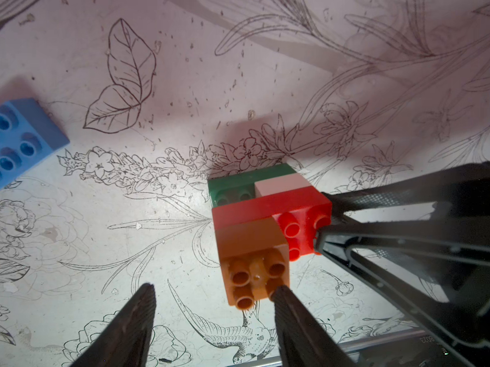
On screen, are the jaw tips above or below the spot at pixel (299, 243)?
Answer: In the picture, the jaw tips are below the spot at pixel (299, 243).
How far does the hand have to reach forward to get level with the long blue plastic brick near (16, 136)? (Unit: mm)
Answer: To be level with the long blue plastic brick near (16, 136), the gripper must still advance 53 millimeters.
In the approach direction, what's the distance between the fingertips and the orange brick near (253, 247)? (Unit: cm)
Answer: To be level with the orange brick near (253, 247), the gripper must still advance 0.8 centimeters.
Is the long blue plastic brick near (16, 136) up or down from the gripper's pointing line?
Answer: In the tool frame, the vertical direction toward the long blue plastic brick near (16, 136) is up.
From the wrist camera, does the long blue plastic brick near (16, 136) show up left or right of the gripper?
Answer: To center on the long blue plastic brick near (16, 136), the arm must translate left.
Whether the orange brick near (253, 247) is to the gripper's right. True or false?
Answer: true
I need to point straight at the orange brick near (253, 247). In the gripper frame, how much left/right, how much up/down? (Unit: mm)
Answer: The in-plane displacement from the gripper axis to the orange brick near (253, 247) amounts to 16 millimeters to the right and 21 millimeters up.
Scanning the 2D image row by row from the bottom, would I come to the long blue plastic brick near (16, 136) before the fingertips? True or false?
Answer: False.
